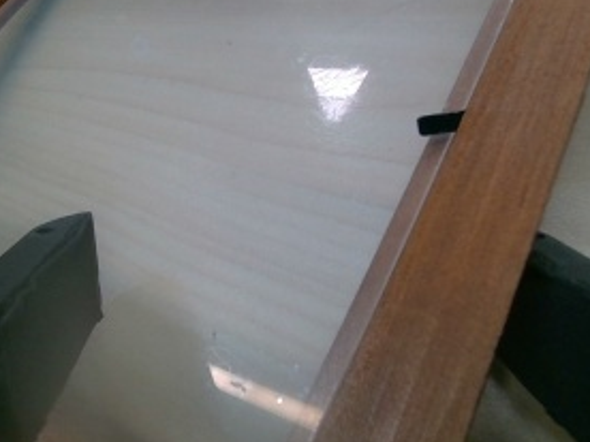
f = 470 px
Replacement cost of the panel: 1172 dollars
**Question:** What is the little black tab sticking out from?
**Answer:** The brown wooden strip

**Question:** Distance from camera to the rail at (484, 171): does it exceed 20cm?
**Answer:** no

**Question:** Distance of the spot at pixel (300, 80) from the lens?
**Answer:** It's 15.0cm away.

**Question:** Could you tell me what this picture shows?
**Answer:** A close-up of a shiny, pale wood-grain surface edged by a brown wooden strip with a small black tab, seen between two dark gripper fingers.

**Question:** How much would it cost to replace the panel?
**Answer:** 1172 dollars

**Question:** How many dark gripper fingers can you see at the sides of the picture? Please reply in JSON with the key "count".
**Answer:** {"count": 2}

